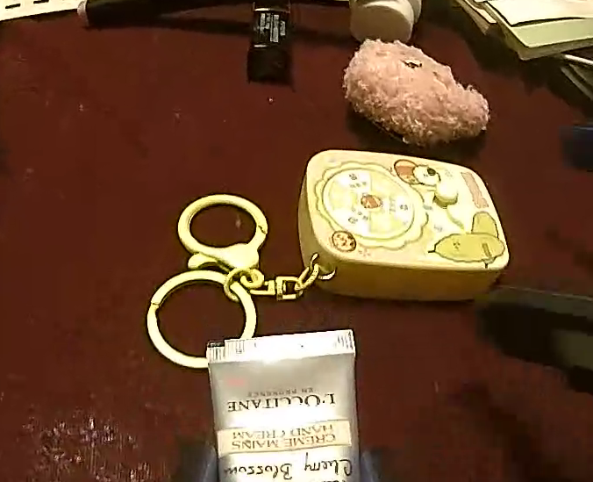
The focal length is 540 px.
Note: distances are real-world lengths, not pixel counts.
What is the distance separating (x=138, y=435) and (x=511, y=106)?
0.714 feet

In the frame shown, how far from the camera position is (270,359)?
0.125m

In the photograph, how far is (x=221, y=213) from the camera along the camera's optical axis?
171 millimetres

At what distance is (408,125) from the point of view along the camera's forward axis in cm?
18.9

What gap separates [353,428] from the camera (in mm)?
117

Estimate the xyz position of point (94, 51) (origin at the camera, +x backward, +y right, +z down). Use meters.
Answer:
(-0.216, -0.087, -0.086)

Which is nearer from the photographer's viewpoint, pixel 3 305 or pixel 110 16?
pixel 3 305

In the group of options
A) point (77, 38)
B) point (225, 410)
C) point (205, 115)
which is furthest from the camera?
point (77, 38)

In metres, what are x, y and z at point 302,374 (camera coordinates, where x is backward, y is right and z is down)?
(-0.123, 0.001, 0.031)

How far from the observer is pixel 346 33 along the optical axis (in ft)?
0.832

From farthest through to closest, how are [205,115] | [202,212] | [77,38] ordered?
[77,38] > [205,115] > [202,212]

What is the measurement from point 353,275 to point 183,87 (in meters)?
0.109

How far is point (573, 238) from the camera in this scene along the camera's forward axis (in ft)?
0.644

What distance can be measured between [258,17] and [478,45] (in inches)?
4.91

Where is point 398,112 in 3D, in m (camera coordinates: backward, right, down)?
(-0.188, 0.036, -0.047)

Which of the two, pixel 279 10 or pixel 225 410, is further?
pixel 279 10

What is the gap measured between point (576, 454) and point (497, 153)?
127 millimetres

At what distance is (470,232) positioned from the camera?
158 mm

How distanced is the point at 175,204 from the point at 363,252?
0.063m

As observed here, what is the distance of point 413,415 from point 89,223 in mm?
112

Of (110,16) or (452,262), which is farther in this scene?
(110,16)

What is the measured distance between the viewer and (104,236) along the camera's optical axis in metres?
0.158

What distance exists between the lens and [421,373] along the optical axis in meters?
0.148
